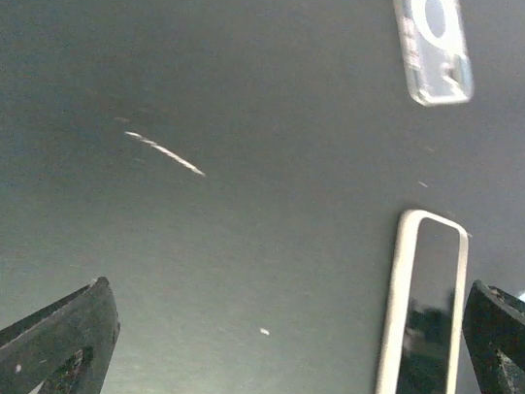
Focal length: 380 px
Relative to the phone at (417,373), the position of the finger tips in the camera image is higher.
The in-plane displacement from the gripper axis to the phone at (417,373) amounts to 93 millimetres right and 181 millimetres down.
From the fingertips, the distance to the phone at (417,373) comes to 235 millimetres.
